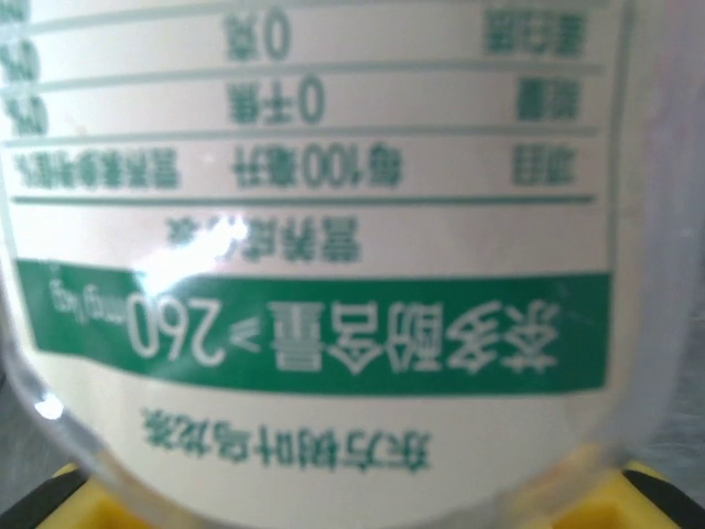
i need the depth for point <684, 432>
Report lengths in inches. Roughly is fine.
6
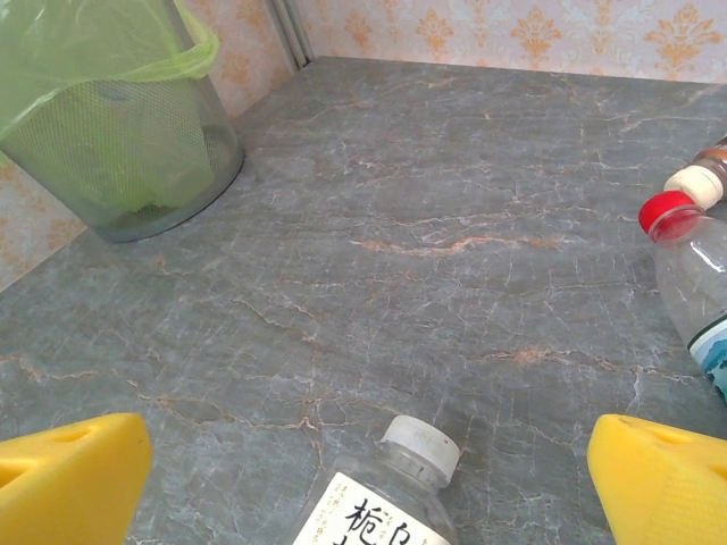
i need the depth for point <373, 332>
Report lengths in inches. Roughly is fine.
13
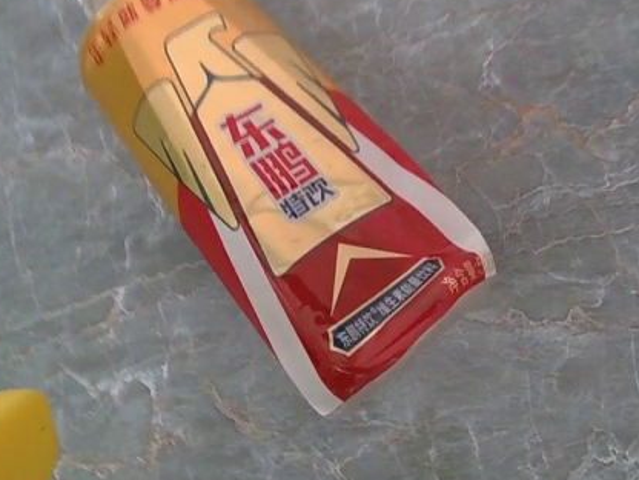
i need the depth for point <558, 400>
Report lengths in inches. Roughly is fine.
8
